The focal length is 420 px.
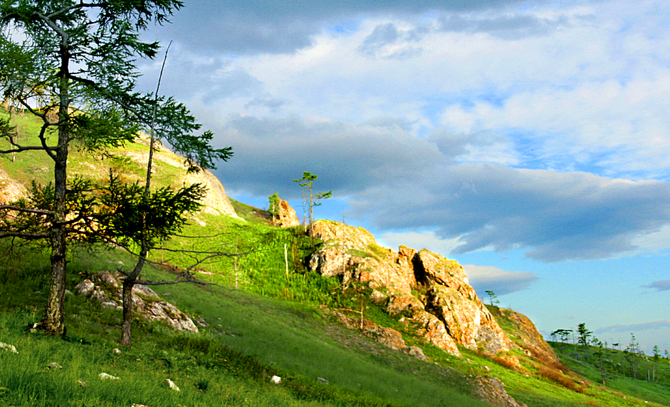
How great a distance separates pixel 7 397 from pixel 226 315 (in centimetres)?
2732

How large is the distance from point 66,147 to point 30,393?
10.0 metres

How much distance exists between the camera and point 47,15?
15.1m

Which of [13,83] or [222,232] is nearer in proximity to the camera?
[13,83]

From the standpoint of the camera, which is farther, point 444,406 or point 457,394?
point 457,394

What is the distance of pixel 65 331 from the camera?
14067 millimetres

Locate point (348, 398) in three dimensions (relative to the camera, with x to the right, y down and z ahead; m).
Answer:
(0.57, 8.41, 18.37)

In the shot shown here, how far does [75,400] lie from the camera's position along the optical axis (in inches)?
297

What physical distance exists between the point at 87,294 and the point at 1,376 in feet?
46.8

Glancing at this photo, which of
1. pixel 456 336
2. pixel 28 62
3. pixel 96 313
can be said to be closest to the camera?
pixel 28 62

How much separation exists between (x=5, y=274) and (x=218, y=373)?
38.8 feet

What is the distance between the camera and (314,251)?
2693 inches

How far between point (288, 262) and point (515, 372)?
36.9m

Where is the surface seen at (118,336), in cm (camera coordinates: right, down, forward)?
(-857, 527, 1654)

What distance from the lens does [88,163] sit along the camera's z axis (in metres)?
77.8

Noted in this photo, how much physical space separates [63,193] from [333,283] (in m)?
51.0

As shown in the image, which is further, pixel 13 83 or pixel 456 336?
pixel 456 336

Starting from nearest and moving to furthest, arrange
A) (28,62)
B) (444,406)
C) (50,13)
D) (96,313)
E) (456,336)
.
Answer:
(28,62) → (50,13) → (96,313) → (444,406) → (456,336)

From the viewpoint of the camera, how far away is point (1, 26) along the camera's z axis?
1467 centimetres

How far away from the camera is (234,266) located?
64953 mm

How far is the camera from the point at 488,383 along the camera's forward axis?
4051 centimetres

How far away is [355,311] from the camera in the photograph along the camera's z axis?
57727 mm

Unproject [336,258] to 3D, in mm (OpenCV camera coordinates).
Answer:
(158, 8568, 65682)
